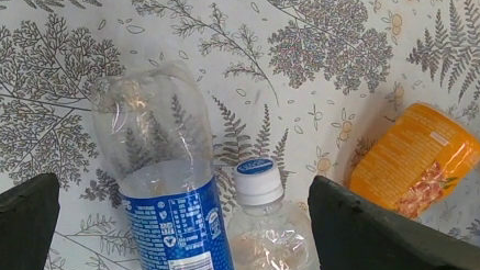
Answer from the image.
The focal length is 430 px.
If a crop box centered on the blue-labelled bottle at pixel (152, 120) were slid until it was centered on the white cap at pixel (256, 177), would it slide right or left?
=> right
If a divider is placed between the blue-labelled bottle at pixel (152, 120) and the white cap at pixel (256, 177), on which side of it in the image does the white cap at pixel (256, 177) end up, right or left?
=> right
